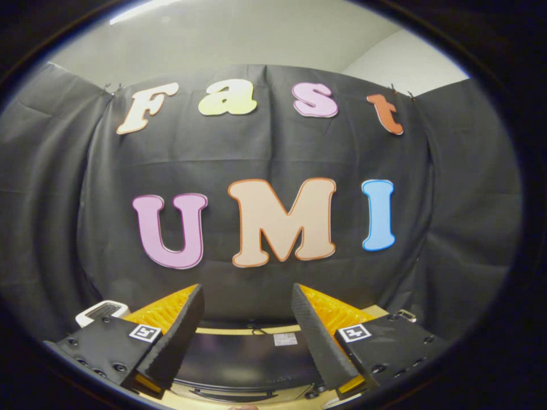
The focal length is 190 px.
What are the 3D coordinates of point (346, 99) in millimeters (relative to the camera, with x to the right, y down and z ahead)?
(340, -543, 664)

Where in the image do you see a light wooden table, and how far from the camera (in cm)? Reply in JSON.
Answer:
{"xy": [227, 330], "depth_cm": 51.5}

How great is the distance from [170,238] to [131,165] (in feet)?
1.218

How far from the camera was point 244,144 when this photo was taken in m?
0.598

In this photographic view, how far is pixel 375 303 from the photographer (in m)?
0.657

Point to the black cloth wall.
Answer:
[56, 228]

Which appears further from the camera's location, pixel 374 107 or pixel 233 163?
pixel 374 107

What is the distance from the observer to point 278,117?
61.9cm

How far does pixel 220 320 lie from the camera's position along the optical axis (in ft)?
1.838

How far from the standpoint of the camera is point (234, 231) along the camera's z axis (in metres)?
0.578

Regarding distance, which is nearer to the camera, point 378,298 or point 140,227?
point 140,227

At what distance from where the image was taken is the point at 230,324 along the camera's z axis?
55.1cm

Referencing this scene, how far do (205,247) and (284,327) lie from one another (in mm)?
461

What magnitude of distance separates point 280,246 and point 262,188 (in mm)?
221

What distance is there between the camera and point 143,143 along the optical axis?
0.568 m

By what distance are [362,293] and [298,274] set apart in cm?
33.6

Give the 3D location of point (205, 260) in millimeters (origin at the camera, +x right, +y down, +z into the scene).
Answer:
(-221, 211, 565)

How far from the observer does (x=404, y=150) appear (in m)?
0.690
